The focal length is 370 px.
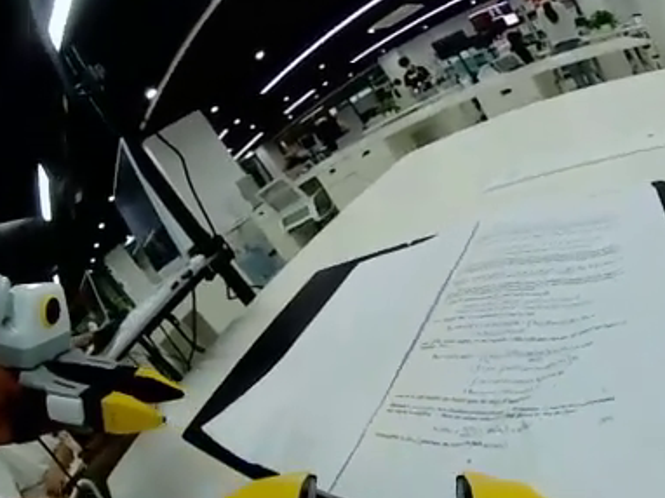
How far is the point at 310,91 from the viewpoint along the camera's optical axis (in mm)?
5707

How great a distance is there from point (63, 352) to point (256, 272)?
3.774 m

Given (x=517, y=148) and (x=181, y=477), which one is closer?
(x=181, y=477)

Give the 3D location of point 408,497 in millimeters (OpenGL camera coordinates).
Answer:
(33, -114, -140)

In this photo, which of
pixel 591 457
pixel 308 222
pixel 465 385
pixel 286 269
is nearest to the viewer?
pixel 591 457

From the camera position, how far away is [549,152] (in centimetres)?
45.6

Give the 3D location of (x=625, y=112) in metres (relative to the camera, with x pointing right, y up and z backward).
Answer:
(0.463, 0.259, -0.437)

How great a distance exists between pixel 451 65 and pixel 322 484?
5924 millimetres

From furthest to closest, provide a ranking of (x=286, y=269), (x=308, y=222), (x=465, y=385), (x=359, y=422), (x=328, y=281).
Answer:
(x=308, y=222) → (x=286, y=269) → (x=328, y=281) → (x=359, y=422) → (x=465, y=385)

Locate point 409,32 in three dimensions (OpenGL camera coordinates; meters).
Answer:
(1.130, 3.684, -5.295)

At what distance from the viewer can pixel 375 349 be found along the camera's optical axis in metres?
0.280

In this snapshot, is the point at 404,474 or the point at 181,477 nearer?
the point at 404,474

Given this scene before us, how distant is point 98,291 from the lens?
1.286 metres

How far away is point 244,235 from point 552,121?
3954mm

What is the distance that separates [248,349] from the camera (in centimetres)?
48.3

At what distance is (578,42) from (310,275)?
450.0 centimetres

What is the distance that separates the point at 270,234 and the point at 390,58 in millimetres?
3711

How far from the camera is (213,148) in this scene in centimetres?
478.7

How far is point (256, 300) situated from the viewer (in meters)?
0.677

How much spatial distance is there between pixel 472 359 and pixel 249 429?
0.662 ft

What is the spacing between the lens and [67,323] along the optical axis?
0.894ft

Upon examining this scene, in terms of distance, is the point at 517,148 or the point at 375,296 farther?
the point at 517,148

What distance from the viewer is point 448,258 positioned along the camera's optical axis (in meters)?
0.336
